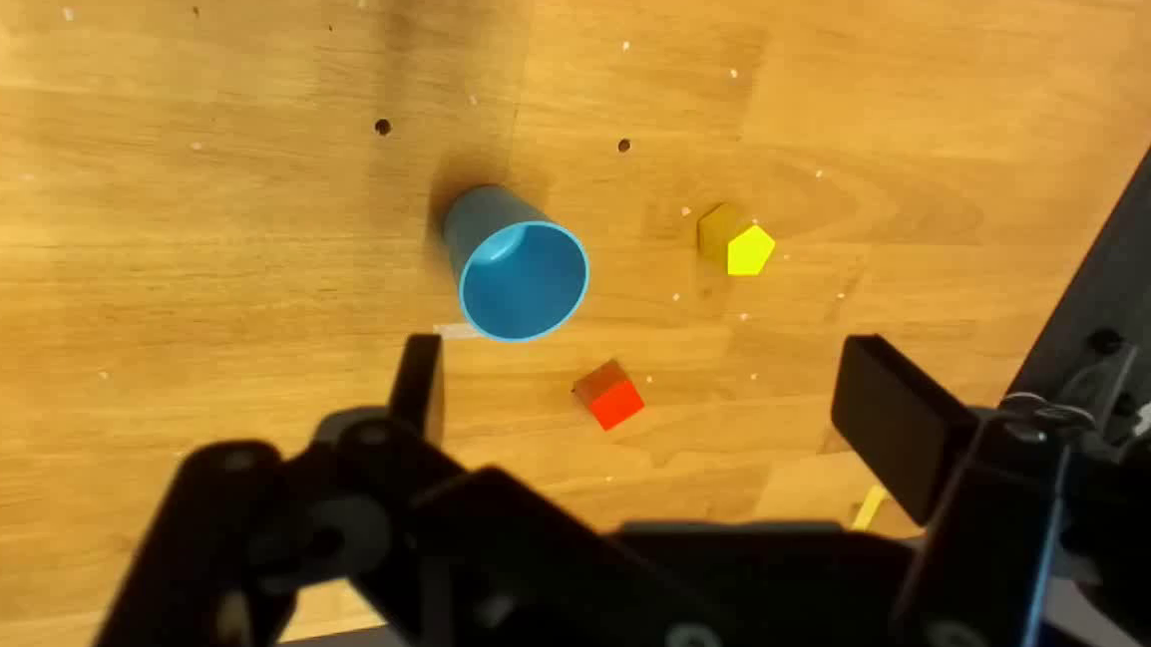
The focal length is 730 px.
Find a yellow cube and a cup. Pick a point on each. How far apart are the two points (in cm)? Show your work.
Yellow cube: pixel (736, 244), depth ≈ 51.4 cm
Cup: pixel (519, 259), depth ≈ 48.6 cm
Offset across the image ≈ 15.3 cm
Depth offset = 51.4 − 48.6 = 2.8 cm
Straight-line distance = √(offset across the image² + depth offset²) = √(15.3² + 2.8²) = 15.6 cm
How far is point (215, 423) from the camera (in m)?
0.486
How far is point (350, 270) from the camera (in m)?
0.463
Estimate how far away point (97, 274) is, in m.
0.417
